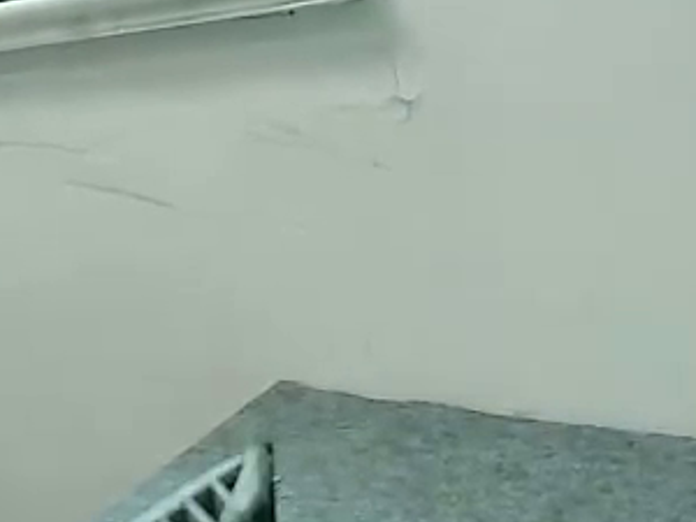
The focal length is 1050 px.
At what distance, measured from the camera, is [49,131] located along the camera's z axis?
754 millimetres

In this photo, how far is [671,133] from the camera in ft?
1.638

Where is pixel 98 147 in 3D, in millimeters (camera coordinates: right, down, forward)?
(-171, -78, 730)

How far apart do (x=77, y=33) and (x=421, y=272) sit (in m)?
0.270

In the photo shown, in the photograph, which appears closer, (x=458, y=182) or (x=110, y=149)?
(x=458, y=182)

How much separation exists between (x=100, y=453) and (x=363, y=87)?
0.417 metres

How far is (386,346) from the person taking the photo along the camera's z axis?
2.113 feet

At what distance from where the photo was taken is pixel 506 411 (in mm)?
602

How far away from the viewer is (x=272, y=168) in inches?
25.54

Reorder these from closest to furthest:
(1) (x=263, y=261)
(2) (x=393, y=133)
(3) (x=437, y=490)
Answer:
(3) (x=437, y=490)
(2) (x=393, y=133)
(1) (x=263, y=261)

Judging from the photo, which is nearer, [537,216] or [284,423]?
[537,216]

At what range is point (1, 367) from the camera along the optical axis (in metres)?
0.889

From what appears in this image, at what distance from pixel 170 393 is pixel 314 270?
0.611 feet

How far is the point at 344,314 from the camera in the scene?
25.80 inches

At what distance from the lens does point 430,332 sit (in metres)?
0.621

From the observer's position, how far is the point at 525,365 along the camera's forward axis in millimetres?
589

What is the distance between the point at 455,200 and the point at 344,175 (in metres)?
0.075

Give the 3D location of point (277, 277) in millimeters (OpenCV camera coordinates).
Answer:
(-46, 11, 677)

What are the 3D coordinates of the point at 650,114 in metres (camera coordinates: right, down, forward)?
(0.146, -0.070, 0.502)

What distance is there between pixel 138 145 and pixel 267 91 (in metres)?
0.122

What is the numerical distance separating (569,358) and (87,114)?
1.216 feet

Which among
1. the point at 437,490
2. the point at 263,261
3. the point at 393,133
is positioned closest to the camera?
the point at 437,490

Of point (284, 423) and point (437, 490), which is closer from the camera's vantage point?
point (437, 490)
